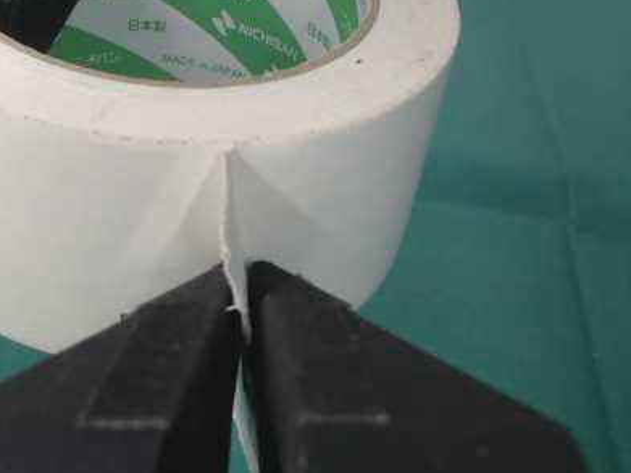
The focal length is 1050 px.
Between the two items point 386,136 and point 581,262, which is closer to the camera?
point 386,136

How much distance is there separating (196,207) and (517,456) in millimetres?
70

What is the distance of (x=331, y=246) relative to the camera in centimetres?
15.9

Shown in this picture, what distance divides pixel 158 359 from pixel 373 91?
2.47 inches

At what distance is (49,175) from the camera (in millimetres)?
140

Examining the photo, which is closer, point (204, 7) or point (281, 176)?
point (281, 176)

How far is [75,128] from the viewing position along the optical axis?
13.5cm

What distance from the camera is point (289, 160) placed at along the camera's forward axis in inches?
5.66

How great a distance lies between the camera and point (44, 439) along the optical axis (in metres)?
0.084

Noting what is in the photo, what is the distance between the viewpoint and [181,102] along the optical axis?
0.143 metres

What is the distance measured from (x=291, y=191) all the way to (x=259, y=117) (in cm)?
1.1

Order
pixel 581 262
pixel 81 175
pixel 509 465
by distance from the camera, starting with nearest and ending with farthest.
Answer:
pixel 509 465 < pixel 81 175 < pixel 581 262

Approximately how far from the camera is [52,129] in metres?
0.136

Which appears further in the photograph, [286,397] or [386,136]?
[386,136]

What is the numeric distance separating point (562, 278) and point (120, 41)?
0.211m

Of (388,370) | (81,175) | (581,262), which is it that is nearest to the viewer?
(388,370)

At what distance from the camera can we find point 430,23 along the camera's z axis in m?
0.175

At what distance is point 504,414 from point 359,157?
66mm

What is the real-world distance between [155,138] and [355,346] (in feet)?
0.140

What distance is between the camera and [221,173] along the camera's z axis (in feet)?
0.459

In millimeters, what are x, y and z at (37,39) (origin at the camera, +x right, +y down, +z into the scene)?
(-48, -34, 181)

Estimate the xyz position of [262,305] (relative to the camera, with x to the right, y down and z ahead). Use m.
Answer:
(-0.007, 0.009, 0.129)

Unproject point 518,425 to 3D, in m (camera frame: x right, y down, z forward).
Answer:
(0.017, 0.016, 0.089)
